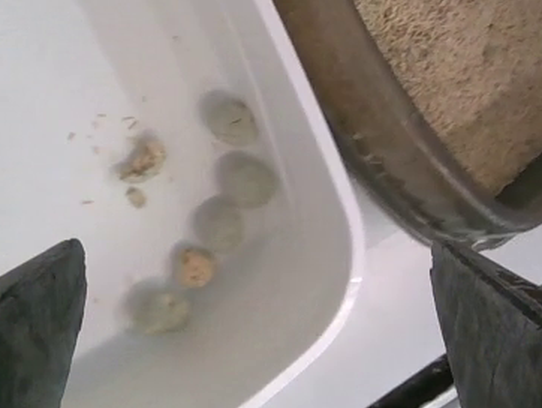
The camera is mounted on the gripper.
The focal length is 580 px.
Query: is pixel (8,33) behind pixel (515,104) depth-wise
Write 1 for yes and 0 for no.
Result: 0
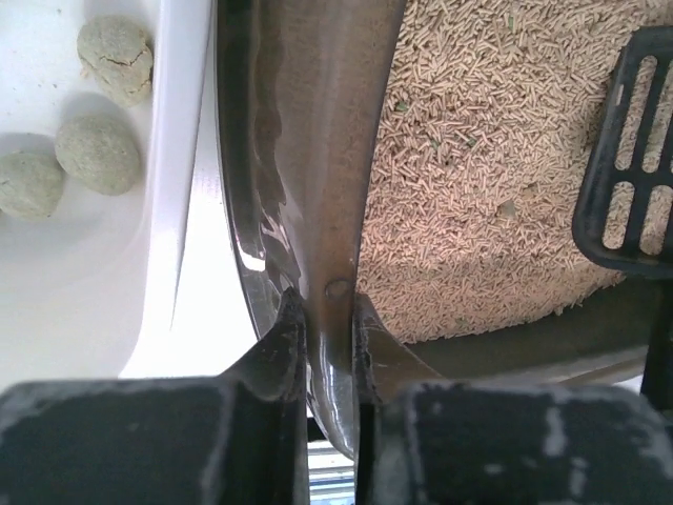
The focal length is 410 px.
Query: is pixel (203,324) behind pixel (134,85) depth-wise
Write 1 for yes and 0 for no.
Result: 1
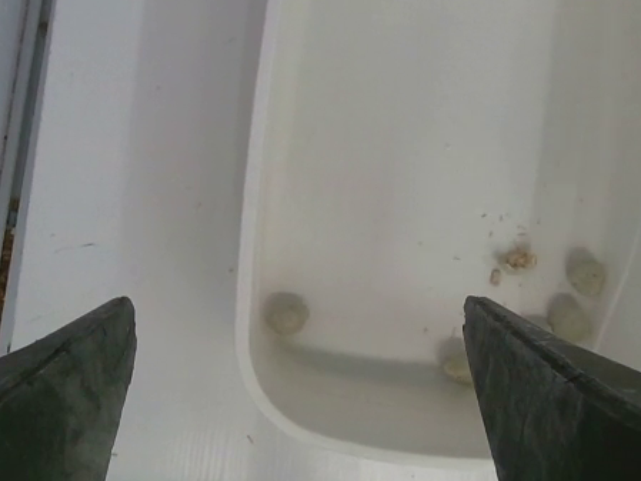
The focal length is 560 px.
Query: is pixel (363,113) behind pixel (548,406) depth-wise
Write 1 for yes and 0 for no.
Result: 1
